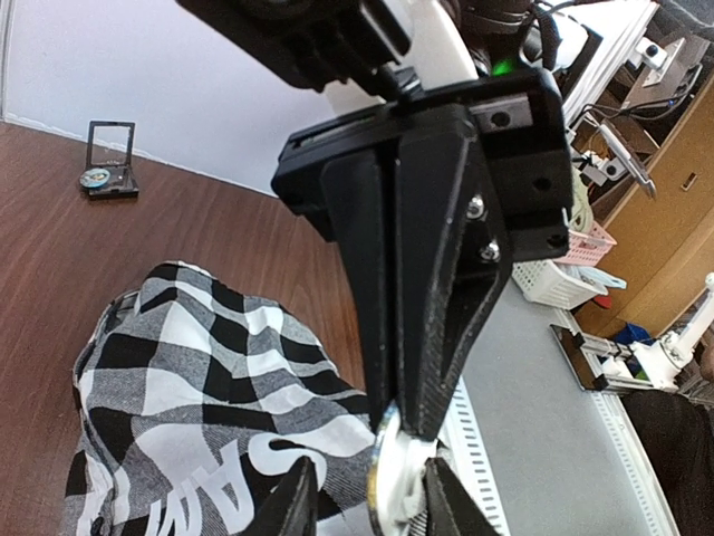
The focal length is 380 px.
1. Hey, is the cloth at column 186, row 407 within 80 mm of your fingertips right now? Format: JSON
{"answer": false}
